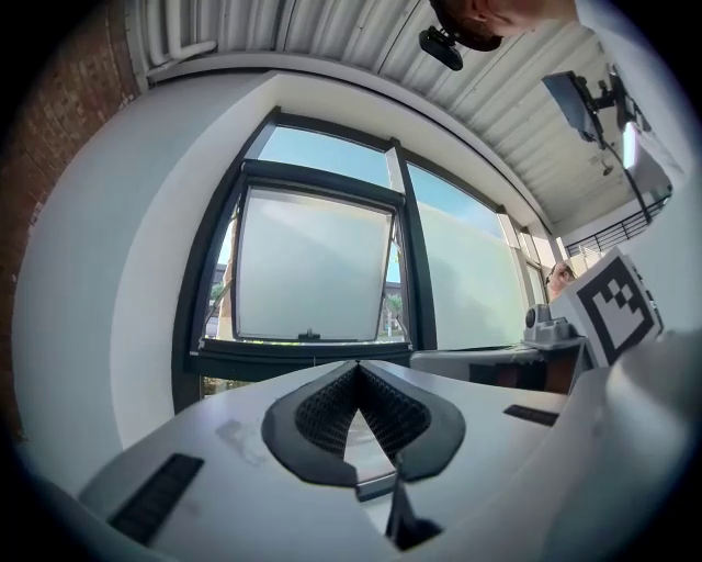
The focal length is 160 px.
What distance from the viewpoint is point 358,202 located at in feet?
2.639

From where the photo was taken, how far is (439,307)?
32.65 inches

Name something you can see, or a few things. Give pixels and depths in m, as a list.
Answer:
- sash (312,270): 0.845 m

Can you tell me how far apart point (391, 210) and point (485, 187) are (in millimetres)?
1458

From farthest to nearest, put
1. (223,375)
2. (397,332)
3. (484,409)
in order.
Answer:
(397,332), (223,375), (484,409)

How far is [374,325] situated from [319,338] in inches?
13.32

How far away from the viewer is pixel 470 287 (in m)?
0.968

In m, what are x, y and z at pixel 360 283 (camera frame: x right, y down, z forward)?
(0.039, 0.015, 0.938)

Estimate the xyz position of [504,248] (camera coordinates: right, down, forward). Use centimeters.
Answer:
(155.0, -33.5, 134.2)

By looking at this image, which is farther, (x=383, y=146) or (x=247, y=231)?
(x=383, y=146)

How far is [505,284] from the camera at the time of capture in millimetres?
1174

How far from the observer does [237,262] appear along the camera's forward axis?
696 mm

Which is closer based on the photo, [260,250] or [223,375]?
[223,375]

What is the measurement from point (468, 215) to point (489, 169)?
56.3 centimetres

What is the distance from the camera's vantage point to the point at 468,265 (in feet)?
3.353

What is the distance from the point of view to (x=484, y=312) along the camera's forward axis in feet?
3.184

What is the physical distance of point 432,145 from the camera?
103.4 cm

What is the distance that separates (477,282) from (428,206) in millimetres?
636
